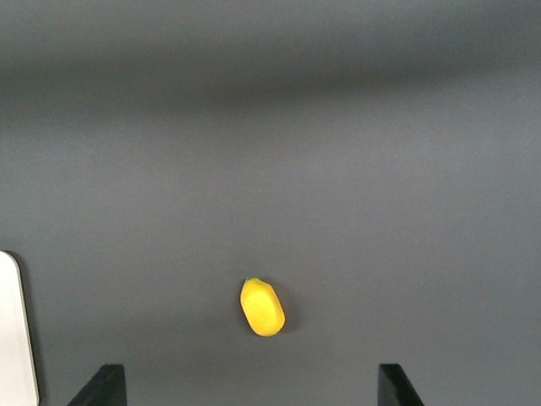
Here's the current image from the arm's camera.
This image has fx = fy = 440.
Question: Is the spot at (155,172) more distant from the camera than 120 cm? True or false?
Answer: False

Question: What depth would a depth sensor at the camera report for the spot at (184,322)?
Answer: The depth is 60 cm.

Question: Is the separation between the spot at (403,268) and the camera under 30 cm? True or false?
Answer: False

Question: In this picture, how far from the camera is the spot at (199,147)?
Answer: I'd estimate 59 cm.

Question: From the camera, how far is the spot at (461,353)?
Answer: Roughly 58 cm.

